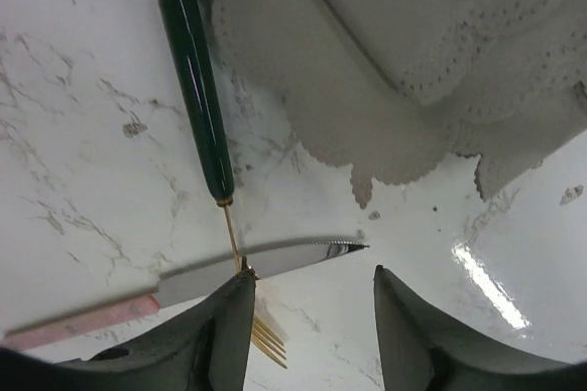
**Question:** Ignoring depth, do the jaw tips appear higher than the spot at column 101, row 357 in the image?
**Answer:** yep

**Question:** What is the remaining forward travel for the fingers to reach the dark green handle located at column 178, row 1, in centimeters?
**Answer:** 5.5 cm

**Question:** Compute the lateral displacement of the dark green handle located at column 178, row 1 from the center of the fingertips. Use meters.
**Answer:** 0.043 m left

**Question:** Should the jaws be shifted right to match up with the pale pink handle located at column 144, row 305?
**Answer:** nope

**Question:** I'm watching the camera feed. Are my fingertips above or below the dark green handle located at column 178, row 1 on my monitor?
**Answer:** below

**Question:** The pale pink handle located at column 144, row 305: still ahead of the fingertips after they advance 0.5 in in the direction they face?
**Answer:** yep

